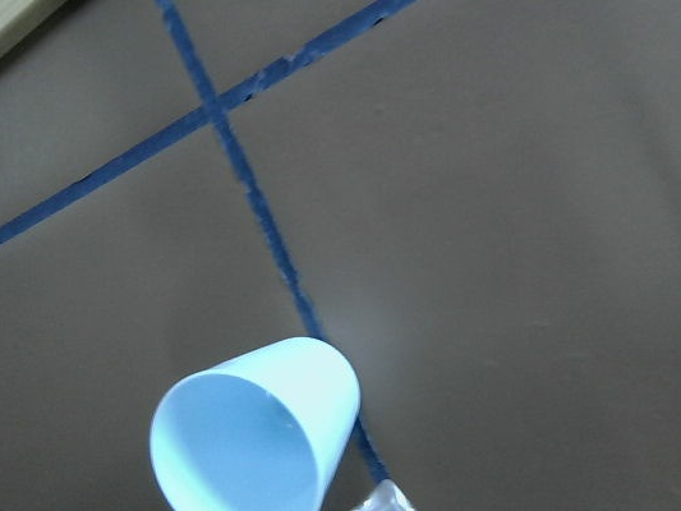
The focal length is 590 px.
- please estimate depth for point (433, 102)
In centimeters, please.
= 27.0
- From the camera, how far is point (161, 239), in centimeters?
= 32.9
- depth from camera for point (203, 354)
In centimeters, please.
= 33.2
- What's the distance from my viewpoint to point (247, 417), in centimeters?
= 29.3
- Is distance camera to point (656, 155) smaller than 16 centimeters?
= No.
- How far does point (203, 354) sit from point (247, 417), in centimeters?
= 5.5
